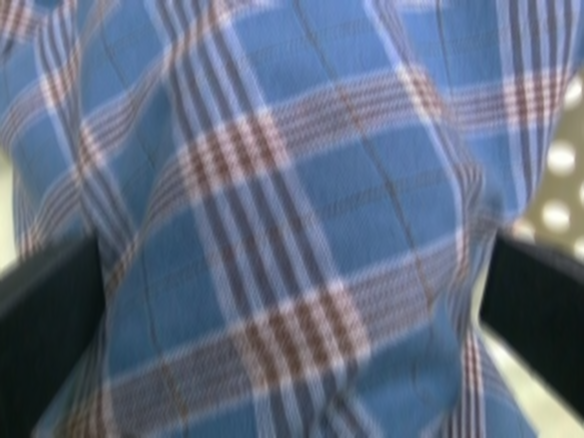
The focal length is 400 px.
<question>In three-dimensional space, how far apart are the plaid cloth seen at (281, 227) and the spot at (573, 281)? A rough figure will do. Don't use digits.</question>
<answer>Six centimetres.</answer>
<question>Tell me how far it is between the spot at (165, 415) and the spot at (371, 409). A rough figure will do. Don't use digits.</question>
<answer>Three centimetres.</answer>
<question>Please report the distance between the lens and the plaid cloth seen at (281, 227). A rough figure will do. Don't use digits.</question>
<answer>Six centimetres.</answer>
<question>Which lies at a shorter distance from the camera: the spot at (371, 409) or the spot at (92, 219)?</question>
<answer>The spot at (371, 409).</answer>
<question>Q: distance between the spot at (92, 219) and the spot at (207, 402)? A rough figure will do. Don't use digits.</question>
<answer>Five centimetres.</answer>
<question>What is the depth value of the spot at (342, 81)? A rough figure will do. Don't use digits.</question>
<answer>Seven centimetres.</answer>
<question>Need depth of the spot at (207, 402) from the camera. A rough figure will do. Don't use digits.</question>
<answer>Six centimetres.</answer>
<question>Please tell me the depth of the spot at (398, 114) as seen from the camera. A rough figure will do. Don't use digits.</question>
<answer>Seven centimetres.</answer>
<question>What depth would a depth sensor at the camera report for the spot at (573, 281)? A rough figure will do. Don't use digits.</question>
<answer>Eight centimetres.</answer>
